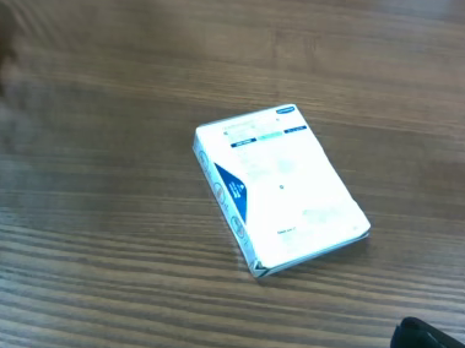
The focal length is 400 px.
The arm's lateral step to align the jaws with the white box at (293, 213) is 6.5cm right.
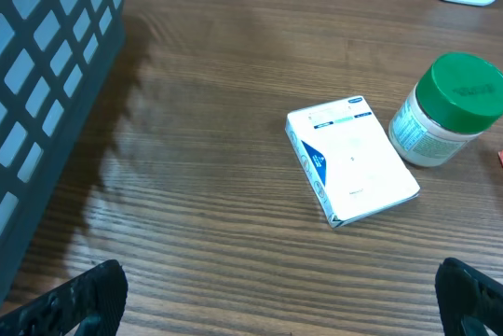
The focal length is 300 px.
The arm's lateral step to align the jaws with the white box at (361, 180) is 6.6cm right.
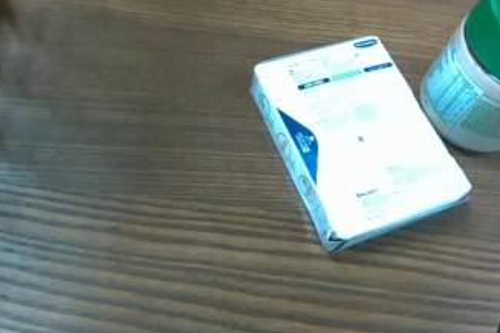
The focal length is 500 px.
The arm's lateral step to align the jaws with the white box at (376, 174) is 6.7cm right.
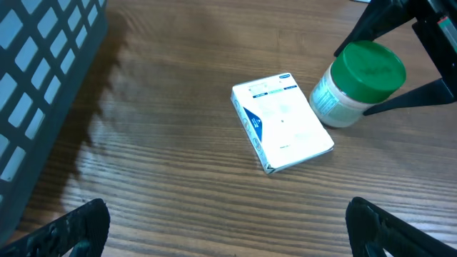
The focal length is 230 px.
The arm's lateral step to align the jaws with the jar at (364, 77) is 12.9cm right.
